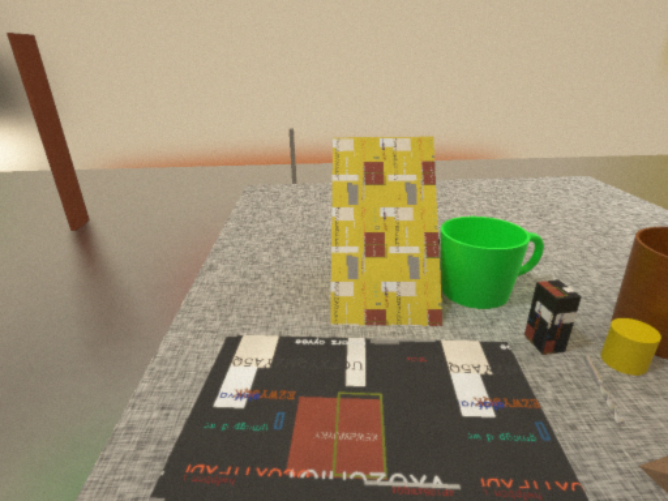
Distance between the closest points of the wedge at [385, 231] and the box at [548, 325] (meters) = 0.08
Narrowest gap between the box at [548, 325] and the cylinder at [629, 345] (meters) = 0.03
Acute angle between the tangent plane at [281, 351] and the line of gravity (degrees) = 90
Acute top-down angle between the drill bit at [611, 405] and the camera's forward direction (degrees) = 13
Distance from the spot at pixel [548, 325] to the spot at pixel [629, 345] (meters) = 0.06
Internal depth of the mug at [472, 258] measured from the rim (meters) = 0.07
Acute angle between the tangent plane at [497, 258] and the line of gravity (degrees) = 5
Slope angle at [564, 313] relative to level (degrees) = 90
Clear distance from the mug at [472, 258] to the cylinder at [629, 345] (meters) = 0.09
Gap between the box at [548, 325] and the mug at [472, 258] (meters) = 0.04
